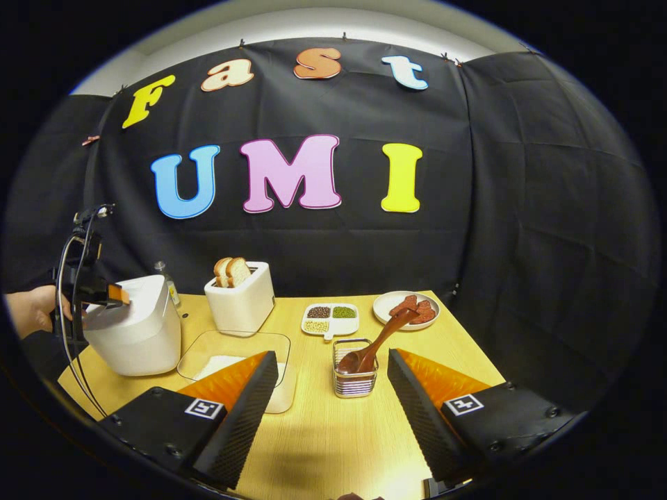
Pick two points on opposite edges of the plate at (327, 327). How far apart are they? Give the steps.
Actual size: about 15.9 cm
Edge pixels: (301, 321), (358, 321)
Apparent size = 358 - 301 = 57 px
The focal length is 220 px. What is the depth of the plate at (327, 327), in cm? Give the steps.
Depth = focal length * actual size / apparent size = 220 * 15.9 / 57 = 61.4 cm
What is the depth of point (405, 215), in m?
0.800
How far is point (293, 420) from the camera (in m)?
0.279
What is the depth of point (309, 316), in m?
0.624
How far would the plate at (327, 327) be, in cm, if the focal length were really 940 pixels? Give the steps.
Depth = focal length * actual size / apparent size = 940 * 15.9 / 57 = 262.2 cm
